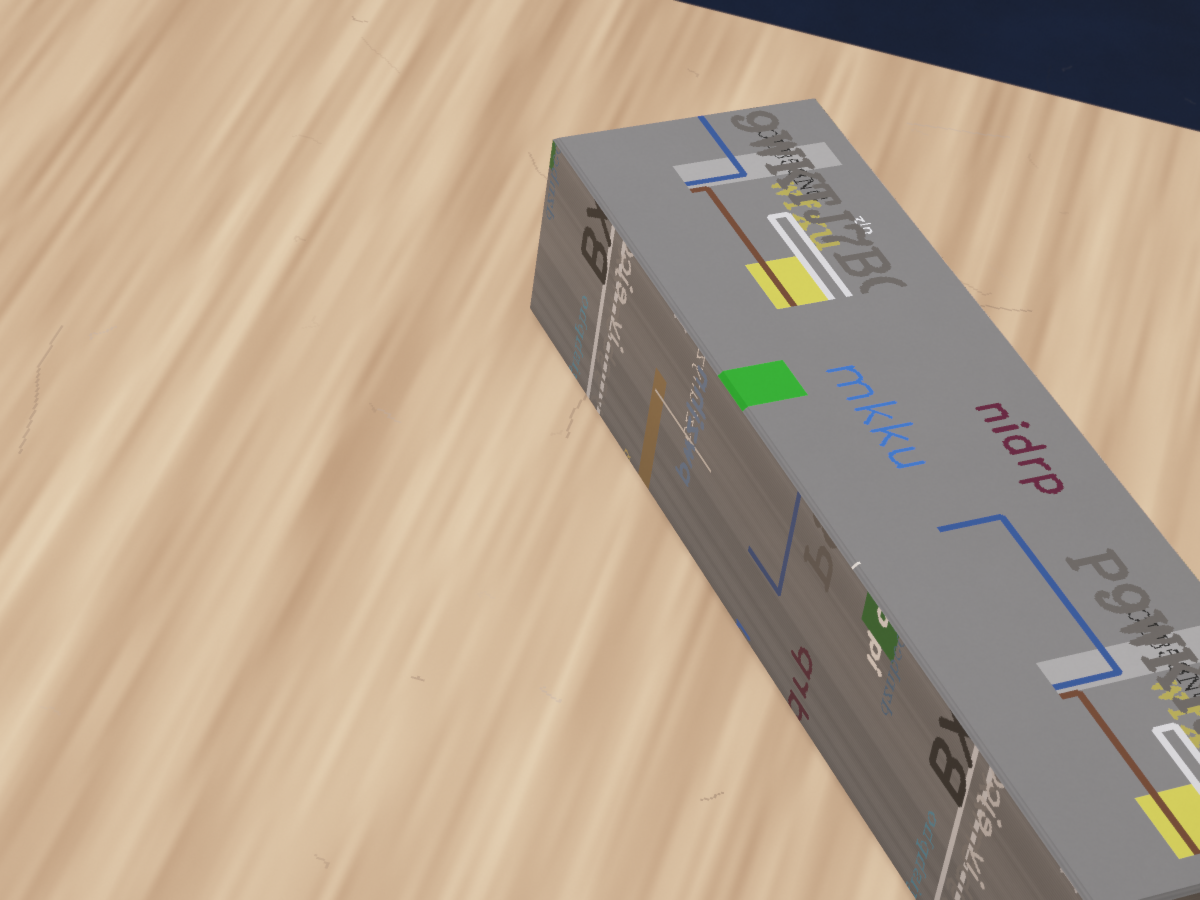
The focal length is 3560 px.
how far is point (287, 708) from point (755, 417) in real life Straight-line distance, point (755, 417) to point (287, 708): 8.2cm.
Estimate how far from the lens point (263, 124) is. The z-distance from the camera to point (263, 124) is 64.1cm.
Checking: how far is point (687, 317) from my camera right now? Along the camera's viewing axis, point (687, 317) is 55.1cm out.
